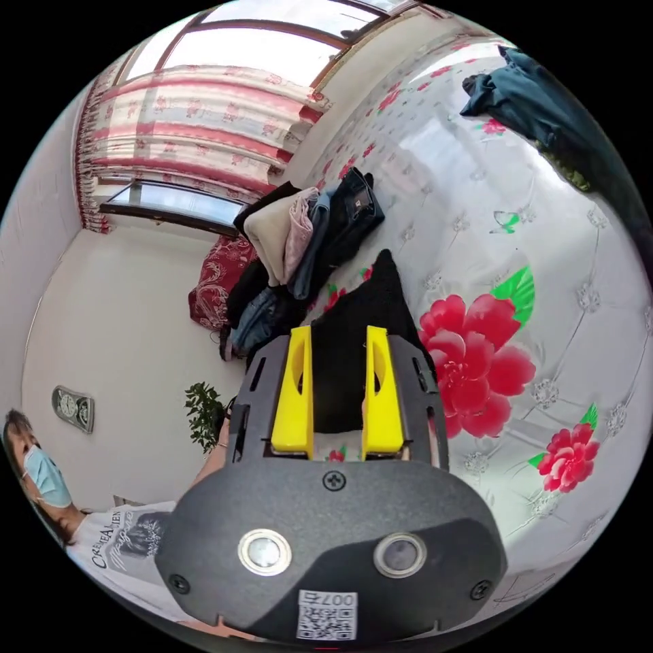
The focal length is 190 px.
Relative to the camera, point column 228, row 288 sits at a depth of one thousand four hundred seven millimetres.
Relative to the camera, point column 487, row 375 sits at a depth of two hundred fifteen millimetres.
Relative to the camera, point column 361, row 205 sits at a depth of five hundred six millimetres.
